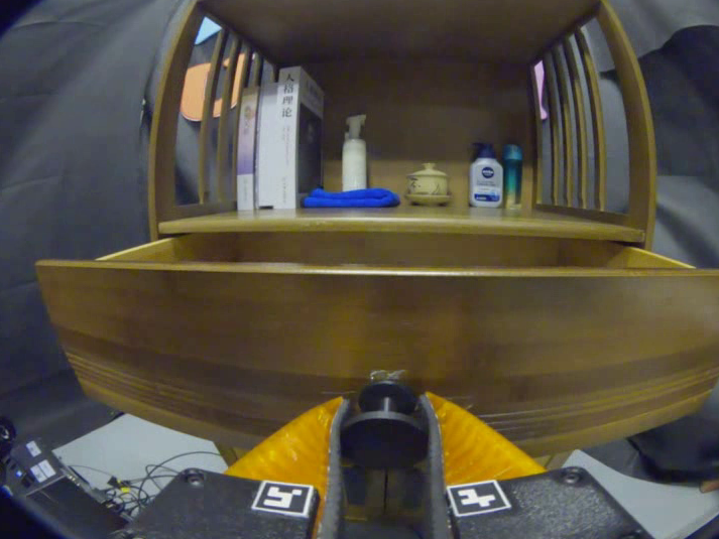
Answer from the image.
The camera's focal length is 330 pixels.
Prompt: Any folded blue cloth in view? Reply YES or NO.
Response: YES.

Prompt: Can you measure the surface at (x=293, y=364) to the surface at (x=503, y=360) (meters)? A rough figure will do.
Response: About 0.09 metres.

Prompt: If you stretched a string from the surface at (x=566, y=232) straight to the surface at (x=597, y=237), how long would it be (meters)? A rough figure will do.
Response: About 0.04 metres.

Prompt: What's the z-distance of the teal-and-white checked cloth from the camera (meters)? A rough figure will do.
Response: The camera can't see the teal-and-white checked cloth from here.

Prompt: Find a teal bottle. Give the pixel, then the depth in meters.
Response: (x=511, y=174), 0.54 metres

